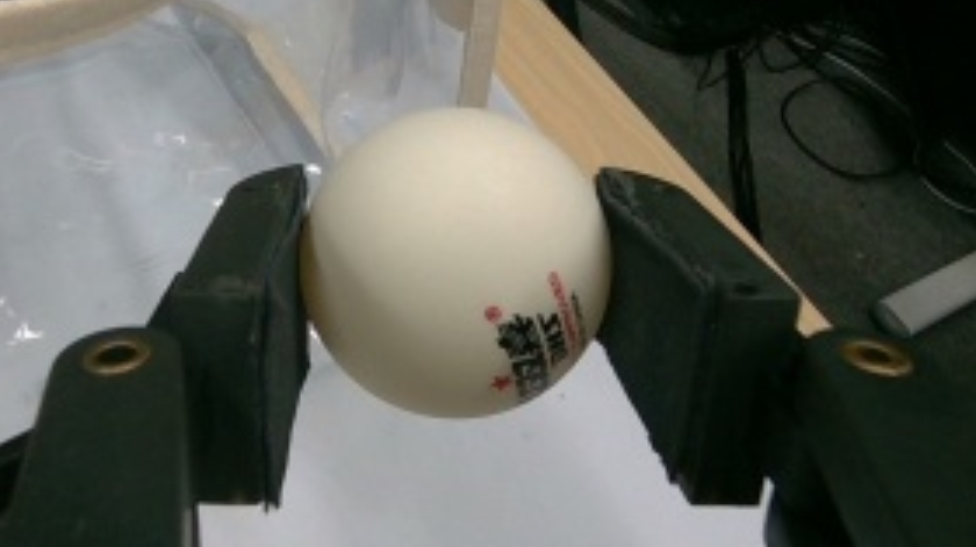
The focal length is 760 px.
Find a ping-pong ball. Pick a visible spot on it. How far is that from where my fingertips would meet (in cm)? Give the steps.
Where the fingertips would meet: at (449, 227), depth: about 11.2 cm
Ping-pong ball: at (454, 256), depth: about 8.2 cm
Forward = object depth - fingertip depth = 8.2 - 11.2 = -3.0 cm
Right of the fingertips: about -0.2 cm
Down from the fingertips: about 0.1 cm
Straight-line distance = sqrt(forward^2 + right^2 + down^2) = sqrt((-3.0)^2 + (-0.2)^2 + 0.1^2) = 3.0 cm
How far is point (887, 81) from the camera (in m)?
1.578
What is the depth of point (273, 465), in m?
0.076
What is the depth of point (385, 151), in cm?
9.1
